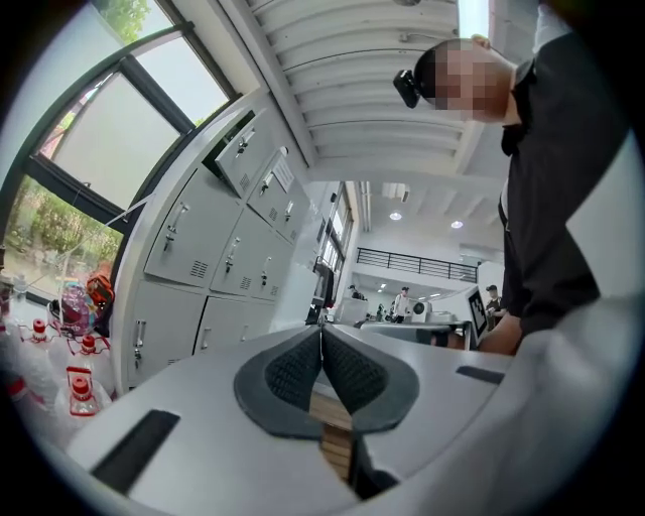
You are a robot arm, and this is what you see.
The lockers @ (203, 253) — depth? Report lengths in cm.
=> Approximately 54.9 cm.
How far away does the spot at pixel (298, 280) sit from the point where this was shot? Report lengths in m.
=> Depth: 1.367 m.
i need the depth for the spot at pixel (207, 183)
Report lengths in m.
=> Looks like 0.501 m.
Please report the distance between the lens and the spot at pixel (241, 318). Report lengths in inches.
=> About 31.5 in from the camera.
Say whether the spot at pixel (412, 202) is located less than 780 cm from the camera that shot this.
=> Yes.
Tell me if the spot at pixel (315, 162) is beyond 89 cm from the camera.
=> Yes.
